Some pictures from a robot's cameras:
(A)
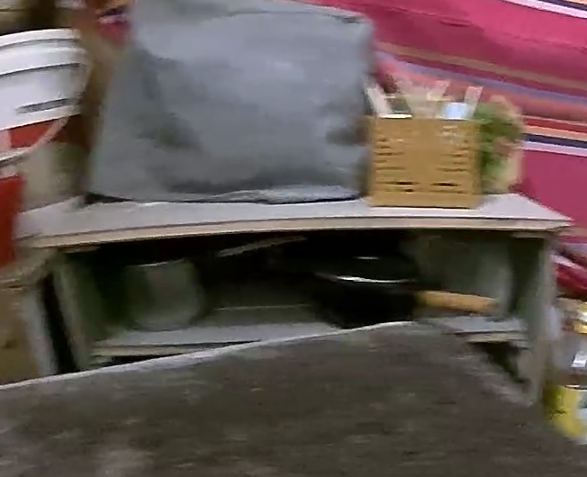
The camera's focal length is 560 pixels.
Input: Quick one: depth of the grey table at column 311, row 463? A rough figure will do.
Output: It's roughly 12 in from the lens.
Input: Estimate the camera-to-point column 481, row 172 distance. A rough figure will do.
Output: Point column 481, row 172 sits about 35 in away.
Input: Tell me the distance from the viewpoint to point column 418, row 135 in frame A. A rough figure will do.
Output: Depth: 30 in.
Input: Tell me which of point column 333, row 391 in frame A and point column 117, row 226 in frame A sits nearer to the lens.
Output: Point column 333, row 391 in frame A, I think.
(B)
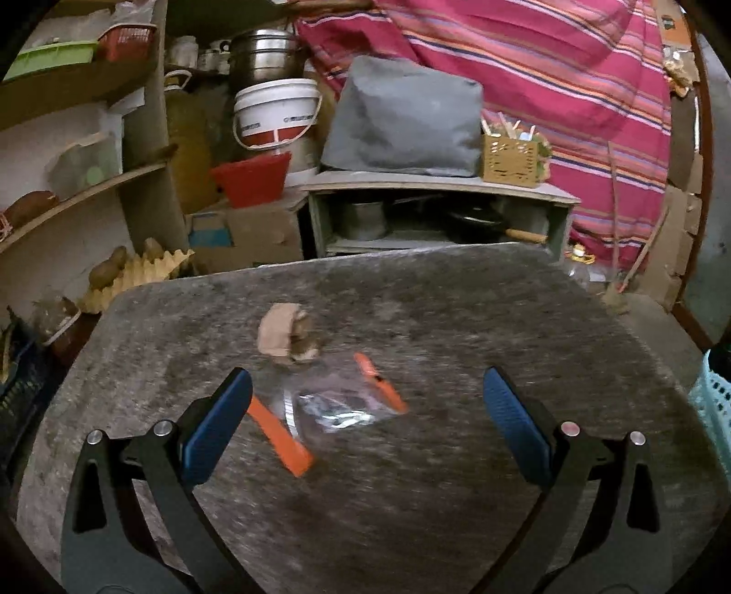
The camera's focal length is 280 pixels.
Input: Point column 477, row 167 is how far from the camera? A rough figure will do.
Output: Point column 477, row 167 sits about 27 in away.
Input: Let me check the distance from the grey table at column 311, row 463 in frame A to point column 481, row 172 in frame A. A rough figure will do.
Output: I'd say 28 in.
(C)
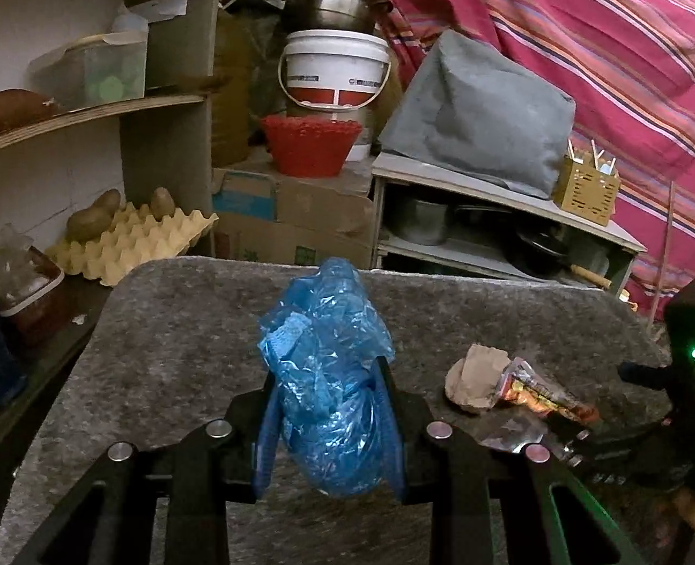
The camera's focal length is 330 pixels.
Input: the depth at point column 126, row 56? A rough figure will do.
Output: Estimated at 13 in.
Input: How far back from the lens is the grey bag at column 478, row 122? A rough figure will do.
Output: 27 in from the camera.
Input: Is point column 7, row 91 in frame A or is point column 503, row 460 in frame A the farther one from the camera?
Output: Point column 7, row 91 in frame A is deeper.
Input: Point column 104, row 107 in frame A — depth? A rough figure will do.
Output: 36 in from the camera.
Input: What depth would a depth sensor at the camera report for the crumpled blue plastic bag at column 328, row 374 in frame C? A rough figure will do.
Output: About 4 in.
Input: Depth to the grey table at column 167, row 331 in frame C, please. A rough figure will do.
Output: I'd say 10 in.
